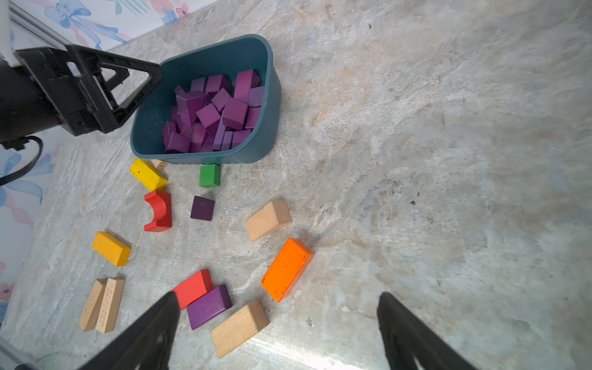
> Horizontal and vertical move so the jaws point at the small purple cube at <235, 109>? Report lengths in centimetres.
Left by 7.0 centimetres; up by 4.4 centimetres
> how far is the dark teal plastic storage bin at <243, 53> in front of gripper along the direction its pointing
Report lengths in centimetres.
28.5 centimetres
> How far to the left or right of where the gripper is pointing is the orange block at <293, 260>? Report lengths in centimetres.
Right by 1.1 centimetres
> If the gripper moves 60 centimetres in the direction it points, is it still short of the green cube at <208, 171>, or not?
No
> End effector frame, image vertical: up or down toward the dark teal plastic storage bin?
Up
